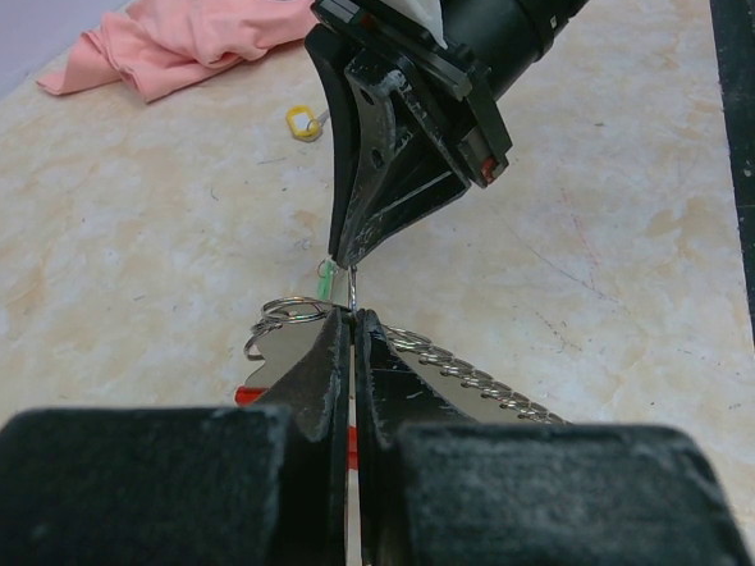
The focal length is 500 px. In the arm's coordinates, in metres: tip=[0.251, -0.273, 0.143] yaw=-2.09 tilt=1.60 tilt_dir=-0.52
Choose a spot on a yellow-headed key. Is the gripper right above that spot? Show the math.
Yellow-headed key: pixel (305, 122)
Going straight down, the gripper lands at: (407, 472)
Error right in the image ≈ -0.069 m
Error up in the image ≈ 0.296 m
Image right, in the arm's axes = (cos(yaw), sin(yaw)) = (cos(-2.09), sin(-2.09)) = (-0.496, -0.868)
Image up, in the arm's axes = (-sin(yaw), cos(yaw)) = (0.868, -0.496)
Move = error right × image right + error up × image up = -0.069 × (-0.496, -0.868) + 0.296 × (0.868, -0.496) = (0.291, -0.087) m
Target = tip + move = (0.251, -0.273) + (0.291, -0.087) = (0.542, -0.360) m
Length of the move = √(0.291² + (-0.087)²) = 0.304 m
Lined up (within 0.02 m)? 0.304 ≥ 0.02, so no
